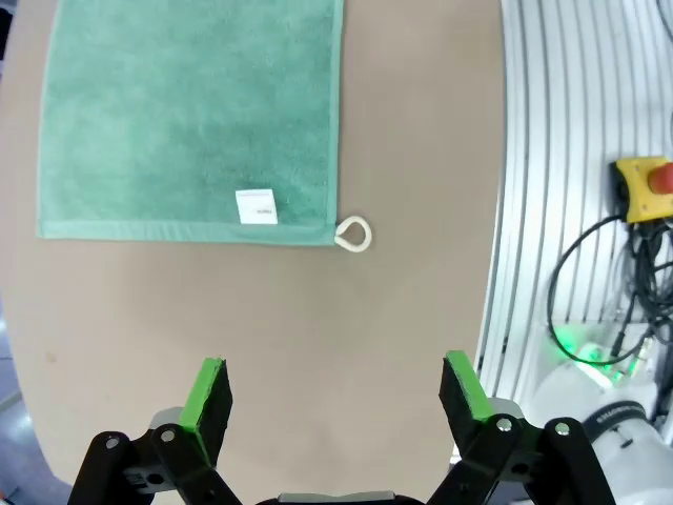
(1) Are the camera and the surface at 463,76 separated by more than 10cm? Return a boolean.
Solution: True
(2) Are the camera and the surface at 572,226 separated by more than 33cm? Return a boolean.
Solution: True
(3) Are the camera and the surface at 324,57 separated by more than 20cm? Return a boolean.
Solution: True
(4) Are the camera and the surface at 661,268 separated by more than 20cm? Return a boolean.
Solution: True
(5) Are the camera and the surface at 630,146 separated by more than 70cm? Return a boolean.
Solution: False
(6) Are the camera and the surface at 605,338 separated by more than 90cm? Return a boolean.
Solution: False
